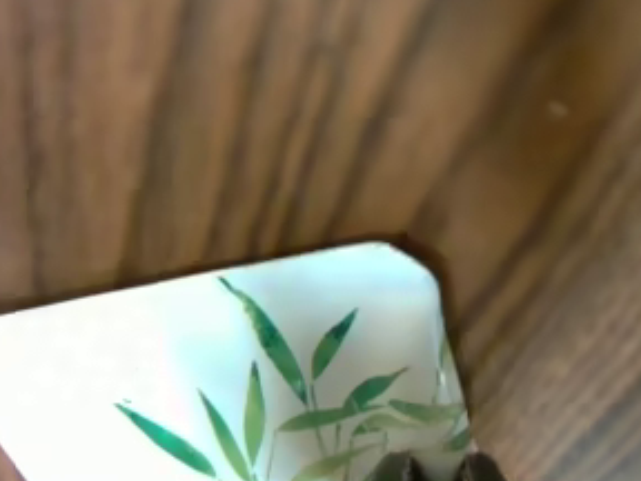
Prompt: Which is further off, the surface at x=32, y=319 or the surface at x=79, y=50?
Response: The surface at x=32, y=319

Prompt: Work out whether the surface at x=475, y=239 or the surface at x=83, y=232 is the more distant one.
Response: The surface at x=83, y=232

Prompt: Determine the distance from the surface at x=32, y=319 to the surface at x=437, y=63.
Response: 7.7 centimetres

Prompt: what depth is the surface at x=457, y=281 at
Response: 8.5 centimetres

